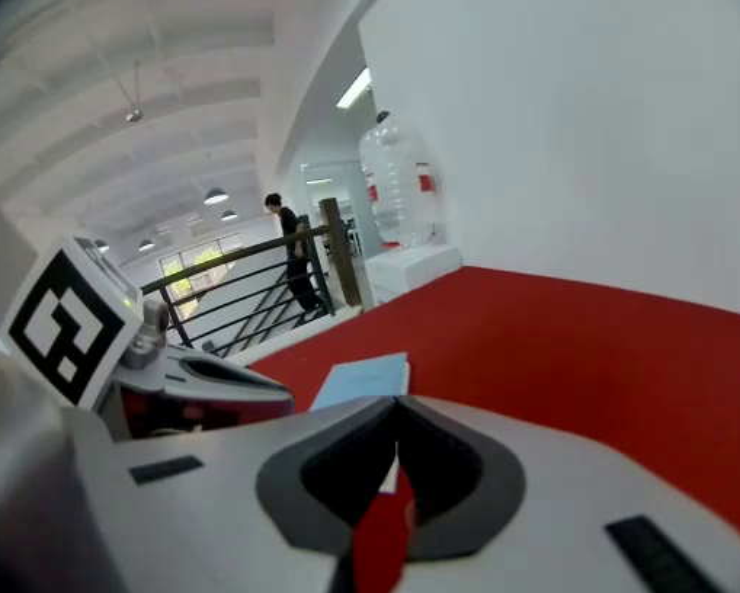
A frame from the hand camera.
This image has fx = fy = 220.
[request] Checking: how far is the point at (x=428, y=378) from my camera right now? Tell me briefly.
[reply] 0.336 meters or so.
[request] Checking: how far is the point at (x=416, y=330) from my camera right now? Tell me briefly.
[reply] 0.478 meters or so.
[request] Checking: how far is the notebook seen at (x=364, y=381) from my camera right now? Tell me briefly.
[reply] 0.352 meters or so.
[request] Checking: how far is the point at (x=506, y=291) from my camera right now? Tell me briefly.
[reply] 0.530 meters or so.
[request] Checking: how far is the point at (x=553, y=266) from my camera right now? Tell me briefly.
[reply] 0.508 meters or so.
[request] Checking: how far is the point at (x=528, y=150) from my camera right now? Tell me briefly.
[reply] 0.439 meters or so.
